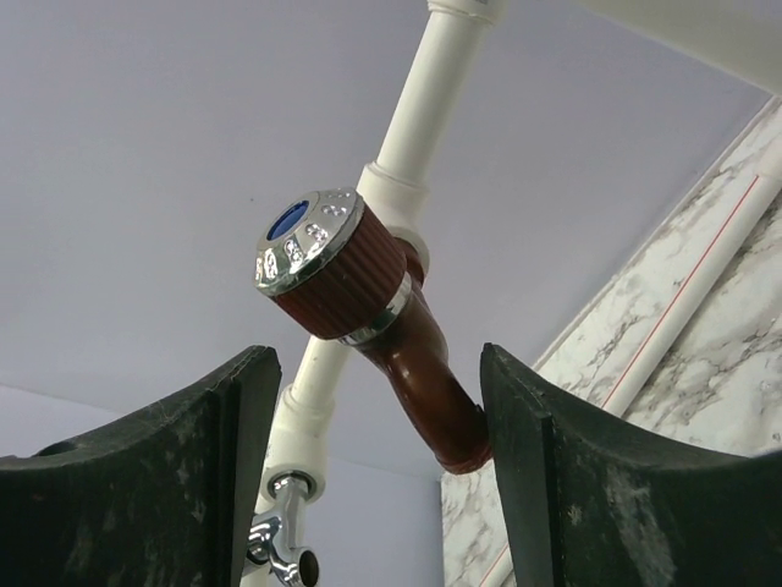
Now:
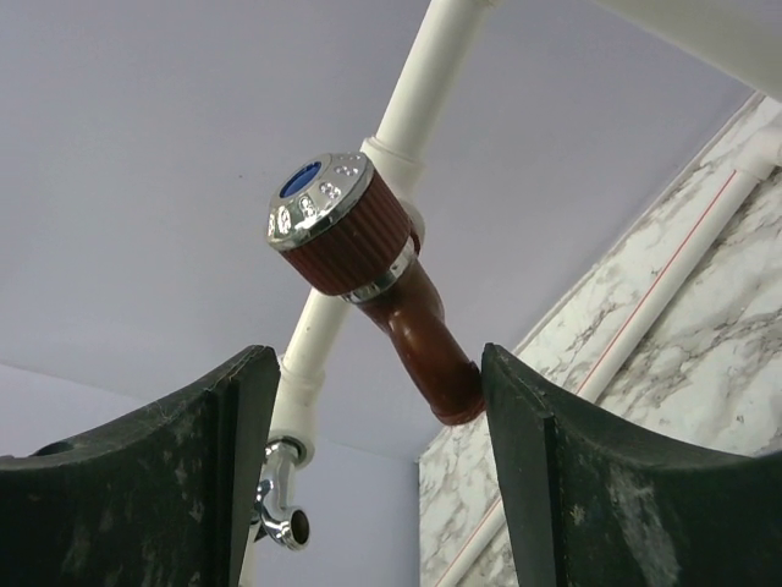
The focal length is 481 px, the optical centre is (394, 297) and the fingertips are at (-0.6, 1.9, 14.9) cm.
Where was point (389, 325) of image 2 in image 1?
[387, 368]
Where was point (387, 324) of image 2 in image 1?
[386, 367]
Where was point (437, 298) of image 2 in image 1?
[439, 336]
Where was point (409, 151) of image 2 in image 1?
[411, 175]
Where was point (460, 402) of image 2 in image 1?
[465, 449]
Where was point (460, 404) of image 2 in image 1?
[465, 450]
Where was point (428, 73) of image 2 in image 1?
[426, 96]
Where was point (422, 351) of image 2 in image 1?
[422, 395]
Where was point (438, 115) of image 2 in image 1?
[439, 138]
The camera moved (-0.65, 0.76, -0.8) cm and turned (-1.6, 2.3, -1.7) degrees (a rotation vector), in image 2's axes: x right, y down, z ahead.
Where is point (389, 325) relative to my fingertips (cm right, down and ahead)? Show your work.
In image 1: (387, 368)
Lens distortion: small
Corrected for the turn = (387, 368) rotated by (1.6, -2.3, 1.7) degrees = (366, 354)
Shift in y = 354 - 325 = 29 px
Pixels from centre = 354 - 297 = 57 px
Depth = (focal length × move down - pixels from centre × move ahead) / shift = (481 × 0.76 - 57 × (-0.8)) / 29 = (365.56 - (-45.6)) / 29 = 411.16 / 29 = 14.2 cm
Right of the camera = (x - centre x) × depth / focal length = (389 - 394) × 14.2 / 481 = -0.1 cm
Down from the camera = (y - centre y) × depth / focal length = (325 - 297) × 14.2 / 481 = 0.8 cm
Offset = (right, down, depth) - fingertips = (-0.1, 0.8, 14.2) - (-0.6, 1.9, 14.9) = (0.5, -1.1, -0.7) cm
Would closing now pinch that exact spot? maybe
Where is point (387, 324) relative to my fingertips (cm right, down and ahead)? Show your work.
In image 1: (386, 367)
Lens distortion: small
Corrected for the turn = (386, 367) rotated by (1.6, -2.3, 1.7) degrees = (365, 353)
Shift in y = 353 - 324 = 29 px
Pixels from centre = 353 - 297 = 56 px
Depth = (focal length × move down - pixels from centre × move ahead) / shift = (481 × 0.76 - 56 × (-0.8)) / 29 = (365.56 - (-44.8)) / 29 = 410.36 / 29 = 14.2 cm
Right of the camera = (x - centre x) × depth / focal length = (387 - 394) × 14.2 / 481 = -0.2 cm
Down from the camera = (y - centre y) × depth / focal length = (324 - 297) × 14.2 / 481 = 0.8 cm
Offset = (right, down, depth) - fingertips = (-0.2, 0.8, 14.2) - (-0.6, 1.9, 14.9) = (0.4, -1.1, -0.7) cm
Would closing now pinch that exact spot? maybe
